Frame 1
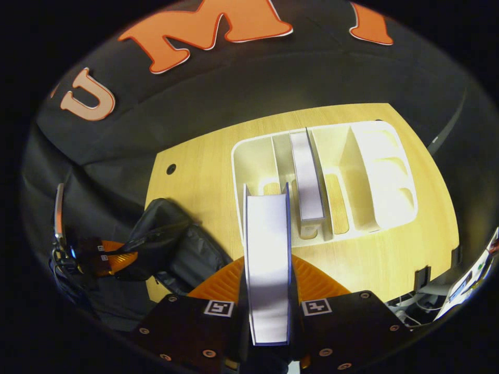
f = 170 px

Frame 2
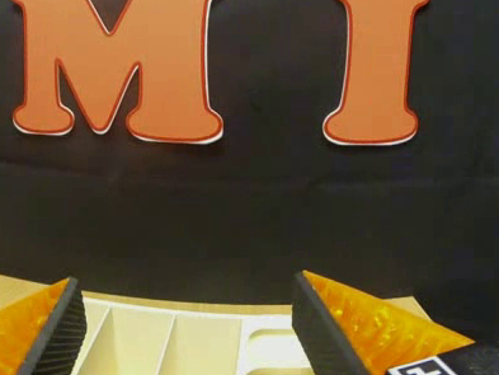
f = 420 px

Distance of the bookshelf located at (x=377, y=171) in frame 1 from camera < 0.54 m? Yes.
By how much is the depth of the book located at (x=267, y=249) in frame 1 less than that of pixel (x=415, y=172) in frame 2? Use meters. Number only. 0.51
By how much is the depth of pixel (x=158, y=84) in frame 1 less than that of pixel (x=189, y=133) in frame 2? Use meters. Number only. 0.25
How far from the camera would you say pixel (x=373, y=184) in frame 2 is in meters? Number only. 0.64
